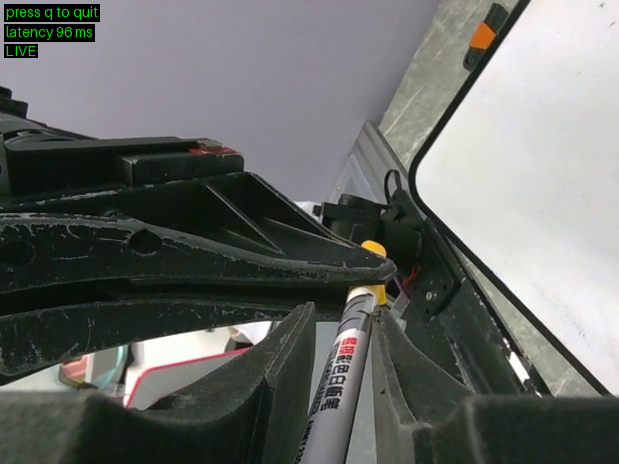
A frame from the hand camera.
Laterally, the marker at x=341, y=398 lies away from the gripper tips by 0.2 cm to the right.
